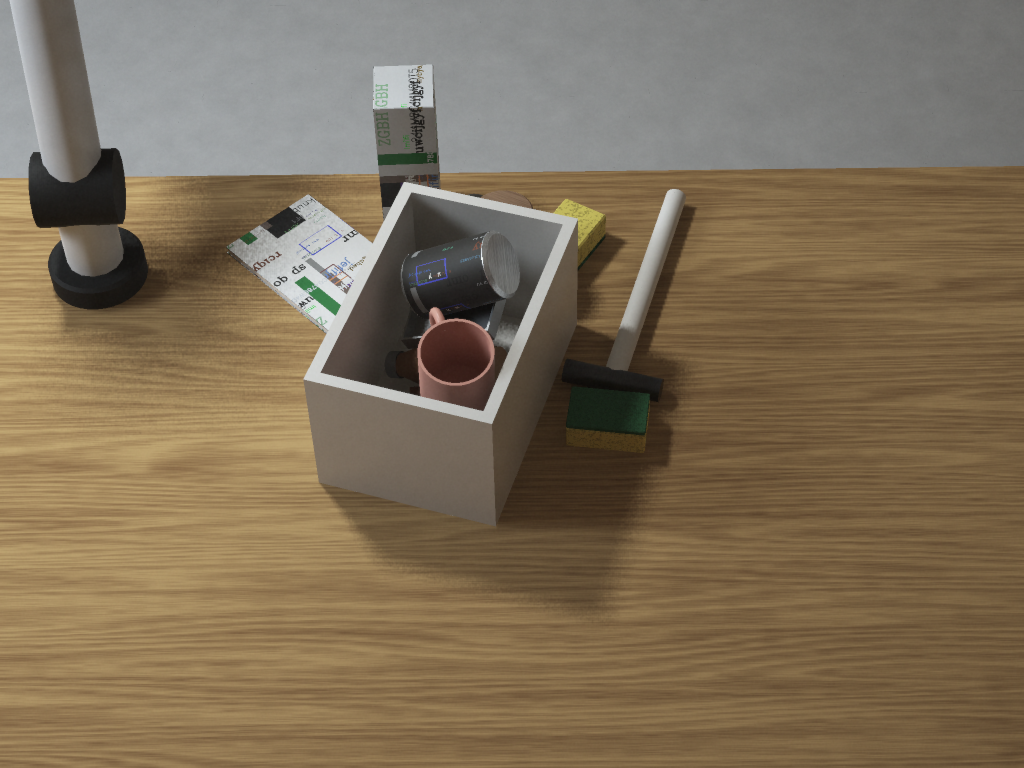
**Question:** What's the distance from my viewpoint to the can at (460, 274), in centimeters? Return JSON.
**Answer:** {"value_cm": 204}

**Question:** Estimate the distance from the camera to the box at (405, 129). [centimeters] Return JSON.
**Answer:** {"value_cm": 220}

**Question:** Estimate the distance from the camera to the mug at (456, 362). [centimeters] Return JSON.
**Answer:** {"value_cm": 205}

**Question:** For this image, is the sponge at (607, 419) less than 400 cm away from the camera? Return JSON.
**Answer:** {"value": true}

